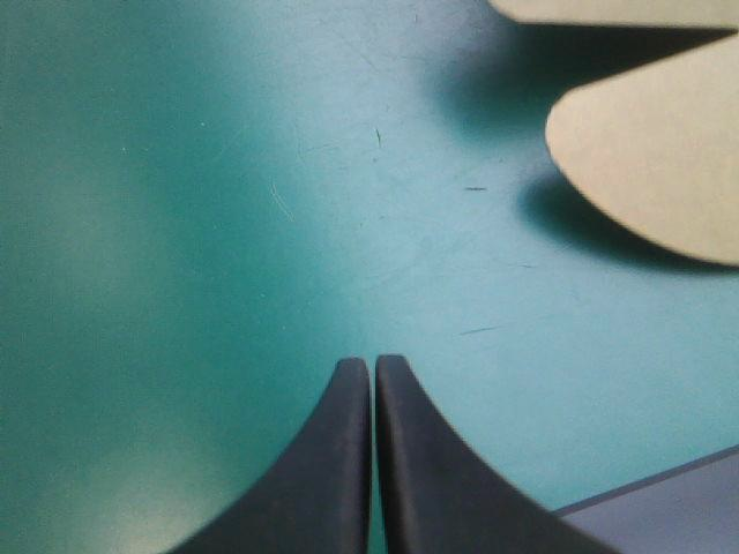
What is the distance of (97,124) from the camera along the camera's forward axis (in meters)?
0.27

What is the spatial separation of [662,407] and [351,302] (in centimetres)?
12.4

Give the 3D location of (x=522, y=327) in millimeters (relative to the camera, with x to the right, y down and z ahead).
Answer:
(63, 31, 229)

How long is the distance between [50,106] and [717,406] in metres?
0.31

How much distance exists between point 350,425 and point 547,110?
0.698ft

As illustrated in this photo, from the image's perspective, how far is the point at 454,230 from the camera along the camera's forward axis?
24.4 cm

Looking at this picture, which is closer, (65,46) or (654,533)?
(654,533)

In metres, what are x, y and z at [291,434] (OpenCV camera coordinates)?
(-0.028, 0.071, 0.218)

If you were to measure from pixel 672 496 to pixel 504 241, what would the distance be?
0.362ft

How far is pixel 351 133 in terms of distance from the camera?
262 millimetres

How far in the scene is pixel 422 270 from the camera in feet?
0.78

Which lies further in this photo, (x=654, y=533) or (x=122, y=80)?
(x=122, y=80)

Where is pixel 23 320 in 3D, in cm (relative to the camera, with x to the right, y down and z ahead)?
(-14.0, 3.0, 23.8)

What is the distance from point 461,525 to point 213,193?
0.21m

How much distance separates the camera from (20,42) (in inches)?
11.31

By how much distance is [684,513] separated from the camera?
203 millimetres

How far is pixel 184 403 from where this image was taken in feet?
0.73

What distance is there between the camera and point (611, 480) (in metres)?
0.21

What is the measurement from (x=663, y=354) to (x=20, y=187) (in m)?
0.28

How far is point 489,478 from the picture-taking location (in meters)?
0.07
